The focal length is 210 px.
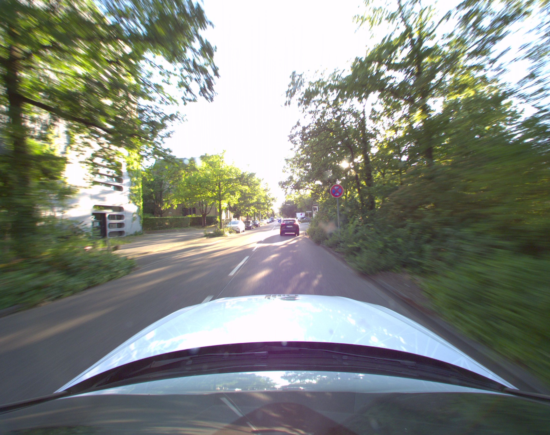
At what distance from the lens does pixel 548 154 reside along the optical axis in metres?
2.77

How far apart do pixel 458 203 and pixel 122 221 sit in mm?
24103

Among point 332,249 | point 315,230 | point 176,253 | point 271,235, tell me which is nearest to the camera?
point 332,249

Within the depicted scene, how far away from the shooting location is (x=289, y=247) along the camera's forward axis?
1079 cm

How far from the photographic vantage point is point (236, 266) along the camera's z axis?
6.69 metres

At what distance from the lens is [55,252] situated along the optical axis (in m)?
5.45

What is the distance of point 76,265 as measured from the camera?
550 centimetres

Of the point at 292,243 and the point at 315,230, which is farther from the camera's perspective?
the point at 315,230

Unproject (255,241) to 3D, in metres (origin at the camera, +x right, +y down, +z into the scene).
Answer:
(-1.63, 1.72, 14.21)

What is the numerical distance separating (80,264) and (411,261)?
27.4ft

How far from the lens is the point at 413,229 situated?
4.96 meters

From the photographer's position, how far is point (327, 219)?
1278 cm

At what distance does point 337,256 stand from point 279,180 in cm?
2729

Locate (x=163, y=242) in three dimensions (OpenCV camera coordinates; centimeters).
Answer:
(-861, 191, 1537)

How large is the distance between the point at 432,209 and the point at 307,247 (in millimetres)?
6874

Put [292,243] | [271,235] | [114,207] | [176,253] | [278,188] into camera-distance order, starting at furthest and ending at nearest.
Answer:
[278,188]
[114,207]
[271,235]
[292,243]
[176,253]

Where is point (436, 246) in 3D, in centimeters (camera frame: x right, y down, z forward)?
(338, 64, 441)

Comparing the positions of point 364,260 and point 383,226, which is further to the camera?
point 383,226

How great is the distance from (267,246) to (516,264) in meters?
9.41

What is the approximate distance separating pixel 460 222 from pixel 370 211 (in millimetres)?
6377

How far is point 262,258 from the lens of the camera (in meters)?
7.86

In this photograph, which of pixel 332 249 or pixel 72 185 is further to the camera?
pixel 332 249

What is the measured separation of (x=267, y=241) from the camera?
1365 cm
